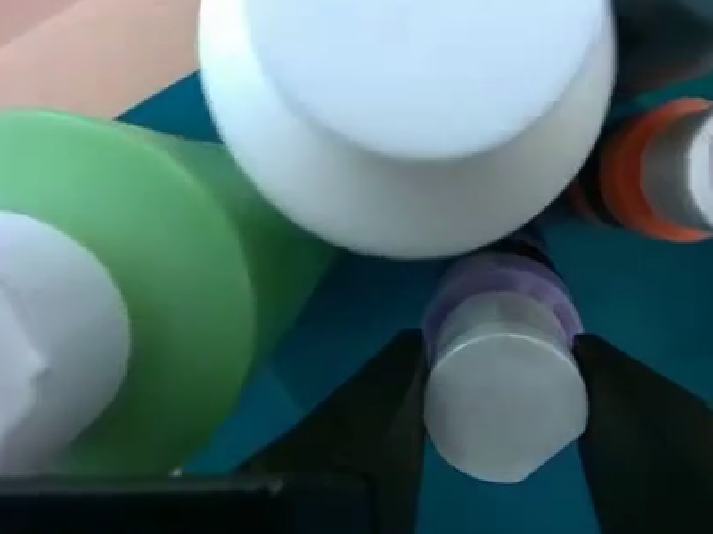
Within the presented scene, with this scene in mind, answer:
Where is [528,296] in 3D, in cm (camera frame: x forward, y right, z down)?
(10.1, 3.1, 0.5)

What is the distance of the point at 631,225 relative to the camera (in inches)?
5.36

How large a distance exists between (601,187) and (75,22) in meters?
0.177

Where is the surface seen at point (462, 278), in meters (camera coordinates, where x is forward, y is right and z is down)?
(0.114, 0.021, 0.002)

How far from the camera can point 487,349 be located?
85mm

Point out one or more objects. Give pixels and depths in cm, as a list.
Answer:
- tall light-green bottle (100, 269): 6.1 cm
- orange bottle (706, 171): 10.1 cm
- small purple bottle (503, 367): 8.5 cm

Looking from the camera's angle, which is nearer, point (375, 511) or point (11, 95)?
point (375, 511)

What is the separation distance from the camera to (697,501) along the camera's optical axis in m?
0.056

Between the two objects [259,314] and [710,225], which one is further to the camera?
[710,225]

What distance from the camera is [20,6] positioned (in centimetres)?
20.3

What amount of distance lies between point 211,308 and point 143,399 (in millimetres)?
12

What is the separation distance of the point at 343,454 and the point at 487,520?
18.6 cm

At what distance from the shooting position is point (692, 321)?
205mm

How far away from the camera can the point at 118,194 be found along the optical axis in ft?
0.214

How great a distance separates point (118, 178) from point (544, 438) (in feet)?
0.227

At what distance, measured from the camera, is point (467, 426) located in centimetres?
8.9

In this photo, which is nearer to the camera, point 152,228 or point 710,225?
point 152,228

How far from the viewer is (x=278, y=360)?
21.7 centimetres
